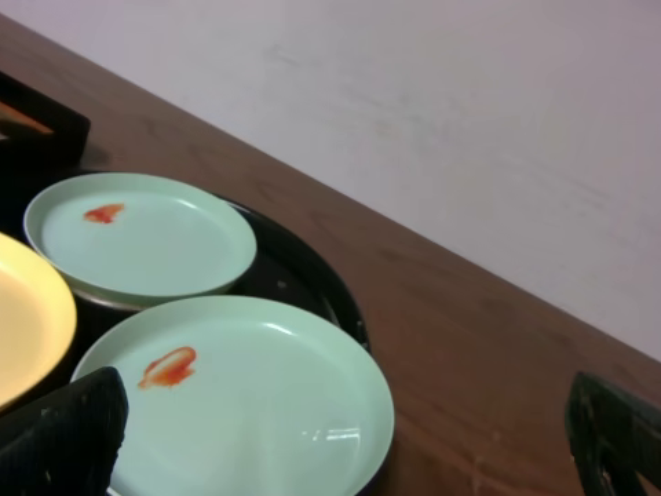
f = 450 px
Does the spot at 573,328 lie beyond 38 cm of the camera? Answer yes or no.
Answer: Yes
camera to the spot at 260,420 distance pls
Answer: About 11.0 in
